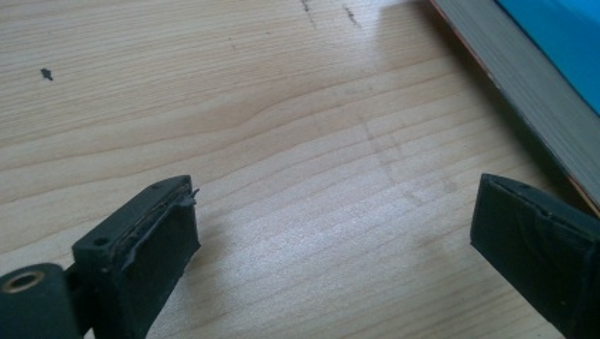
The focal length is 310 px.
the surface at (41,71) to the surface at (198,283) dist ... 12.4 cm
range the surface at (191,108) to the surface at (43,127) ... 6.1 cm
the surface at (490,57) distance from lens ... 12.3 cm
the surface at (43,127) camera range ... 12.7 cm
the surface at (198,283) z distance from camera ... 10.3 cm
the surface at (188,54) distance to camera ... 14.5 cm
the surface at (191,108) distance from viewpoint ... 13.2 cm
